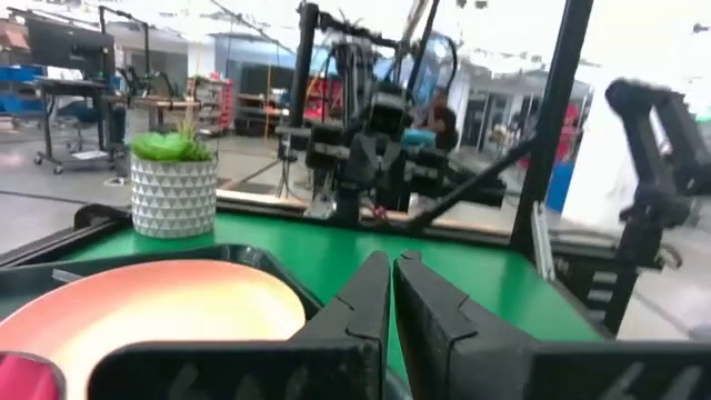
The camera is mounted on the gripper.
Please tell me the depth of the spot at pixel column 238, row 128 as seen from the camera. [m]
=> 5.25
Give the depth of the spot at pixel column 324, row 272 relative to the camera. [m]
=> 0.56
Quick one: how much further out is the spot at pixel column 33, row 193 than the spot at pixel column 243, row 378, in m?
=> 3.21
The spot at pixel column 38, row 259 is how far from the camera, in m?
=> 0.46
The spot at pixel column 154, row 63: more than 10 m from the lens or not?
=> no
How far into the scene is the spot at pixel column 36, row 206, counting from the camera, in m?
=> 3.01
